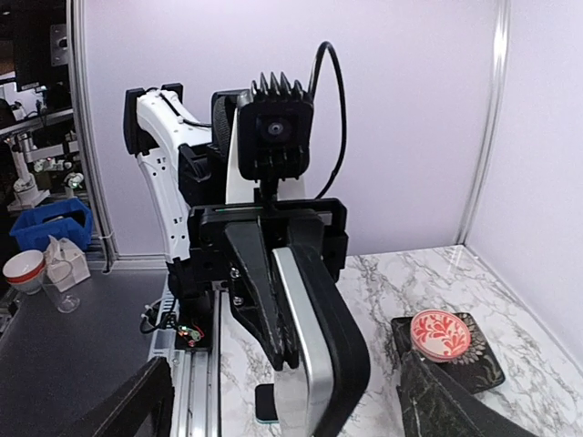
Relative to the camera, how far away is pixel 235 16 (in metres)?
0.56

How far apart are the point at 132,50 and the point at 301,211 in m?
0.60

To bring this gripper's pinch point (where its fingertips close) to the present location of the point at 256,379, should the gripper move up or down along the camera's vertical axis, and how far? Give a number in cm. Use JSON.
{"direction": "down", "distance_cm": 21.5}

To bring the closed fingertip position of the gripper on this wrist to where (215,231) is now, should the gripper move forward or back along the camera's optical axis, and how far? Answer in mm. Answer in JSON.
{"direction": "forward", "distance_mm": 74}

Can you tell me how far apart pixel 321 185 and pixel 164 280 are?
437 millimetres

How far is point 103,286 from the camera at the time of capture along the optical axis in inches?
25.37

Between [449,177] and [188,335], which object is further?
[449,177]

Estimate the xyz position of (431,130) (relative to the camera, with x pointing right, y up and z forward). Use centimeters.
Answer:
(38.4, 22.3, 73.8)

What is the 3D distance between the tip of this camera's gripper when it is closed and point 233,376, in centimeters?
44.1

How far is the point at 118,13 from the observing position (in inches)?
19.87

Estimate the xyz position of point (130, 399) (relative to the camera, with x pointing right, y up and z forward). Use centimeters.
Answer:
(-3.9, -4.6, 6.4)

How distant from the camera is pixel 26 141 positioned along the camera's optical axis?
1.996 feet

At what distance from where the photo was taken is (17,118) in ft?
1.90

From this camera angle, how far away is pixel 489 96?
2.349 feet

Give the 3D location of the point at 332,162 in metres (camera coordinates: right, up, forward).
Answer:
(0.117, 0.128, 0.735)

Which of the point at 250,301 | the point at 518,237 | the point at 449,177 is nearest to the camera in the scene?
the point at 250,301

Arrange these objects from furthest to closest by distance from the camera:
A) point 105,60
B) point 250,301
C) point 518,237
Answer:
1. point 518,237
2. point 105,60
3. point 250,301

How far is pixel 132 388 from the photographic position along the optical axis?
67mm

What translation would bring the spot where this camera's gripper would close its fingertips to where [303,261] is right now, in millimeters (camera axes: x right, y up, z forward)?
(6, 35, 23)

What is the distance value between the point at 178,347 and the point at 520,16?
1.12m

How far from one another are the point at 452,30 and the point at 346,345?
0.84 m

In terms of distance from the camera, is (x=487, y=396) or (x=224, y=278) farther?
(x=487, y=396)

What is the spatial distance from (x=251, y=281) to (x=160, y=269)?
66.0 cm

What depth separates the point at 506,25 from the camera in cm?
60.3

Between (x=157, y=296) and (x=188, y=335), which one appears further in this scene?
(x=157, y=296)

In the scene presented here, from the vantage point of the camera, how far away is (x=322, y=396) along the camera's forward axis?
0.267 feet

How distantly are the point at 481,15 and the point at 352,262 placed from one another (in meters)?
0.77
